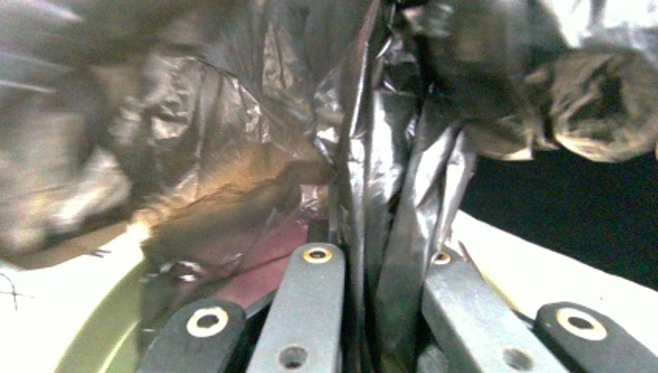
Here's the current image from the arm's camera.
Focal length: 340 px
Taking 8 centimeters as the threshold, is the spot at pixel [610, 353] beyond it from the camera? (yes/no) no
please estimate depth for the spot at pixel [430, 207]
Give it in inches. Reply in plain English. From the lens, the spot at pixel [430, 207] is about 3 inches away.
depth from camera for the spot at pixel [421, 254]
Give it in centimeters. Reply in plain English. From where the picture was taken, the spot at pixel [421, 254] is about 7 centimeters away.
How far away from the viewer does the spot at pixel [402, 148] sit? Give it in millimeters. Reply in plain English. Along the camera's viewing axis, the spot at pixel [402, 148] is 74 millimeters out.
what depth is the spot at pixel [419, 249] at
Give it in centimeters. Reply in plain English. The camera sees the spot at pixel [419, 249] at a depth of 7 centimeters.
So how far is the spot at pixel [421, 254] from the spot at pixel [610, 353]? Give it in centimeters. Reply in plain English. In the real scene, the spot at pixel [421, 254] and the spot at pixel [610, 353] are separated by 3 centimeters, point to point.
